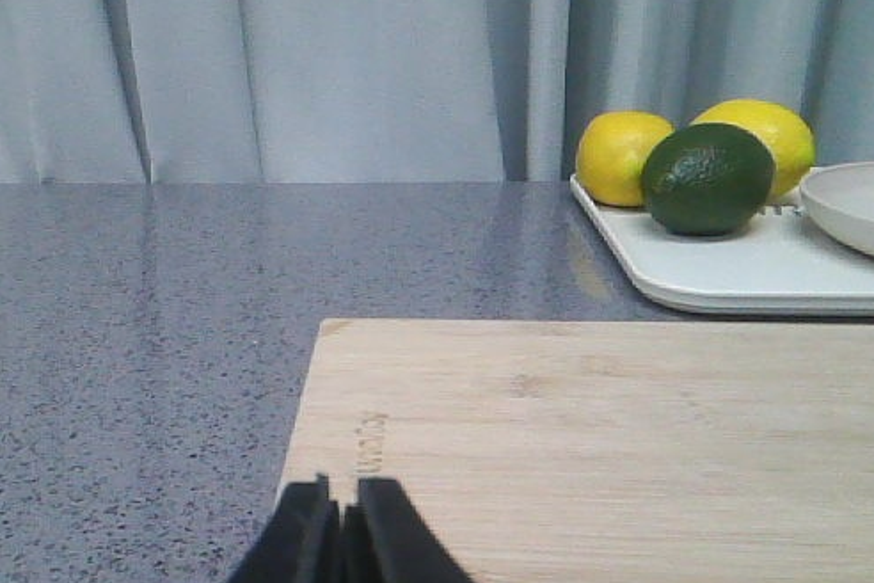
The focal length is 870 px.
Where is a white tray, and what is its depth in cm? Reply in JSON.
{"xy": [775, 267], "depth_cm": 46.8}
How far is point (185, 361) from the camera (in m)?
0.382
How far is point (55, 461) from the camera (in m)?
0.306
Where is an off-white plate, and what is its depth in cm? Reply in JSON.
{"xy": [855, 221], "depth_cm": 45.6}
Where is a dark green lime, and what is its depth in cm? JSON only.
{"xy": [707, 176], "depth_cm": 48.9}
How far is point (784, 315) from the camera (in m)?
0.412
